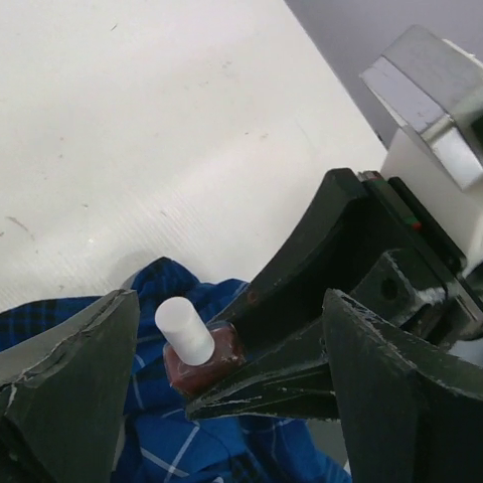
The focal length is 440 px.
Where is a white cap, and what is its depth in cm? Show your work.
Position in the image: (179, 322)
Edges: (169, 342), (201, 320)
Apparent span = sqrt((201 - 169)^2 + (342 - 320)^2) = 39 px
Real span ≈ 1.5 cm
Depth = focal length * real span / apparent span = 440 * 1.5 / 39 = 16.9 cm
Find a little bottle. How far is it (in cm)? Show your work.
Position in the image: (202, 351)
Edges: (164, 352), (235, 331)
Apparent span = sqrt((235 - 164)^2 + (352 - 331)^2) = 74 px
Real span ≈ 3.2 cm
Depth = focal length * real span / apparent span = 440 * 3.2 / 74 = 19.0 cm
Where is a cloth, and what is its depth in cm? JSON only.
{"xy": [248, 448], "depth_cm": 32.1}
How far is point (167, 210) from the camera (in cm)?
41.3
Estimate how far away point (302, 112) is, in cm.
56.3
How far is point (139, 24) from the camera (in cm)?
45.5
